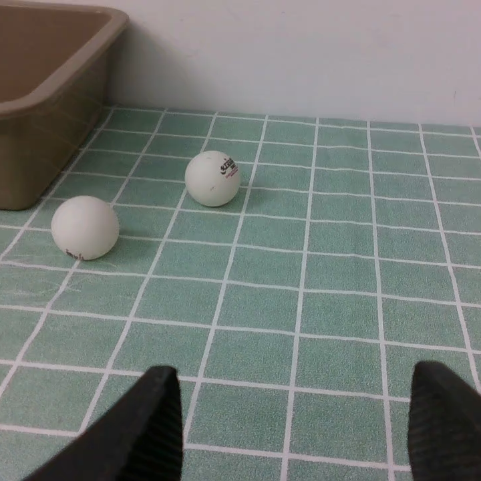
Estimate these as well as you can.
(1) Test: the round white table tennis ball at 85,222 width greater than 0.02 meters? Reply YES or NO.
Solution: YES
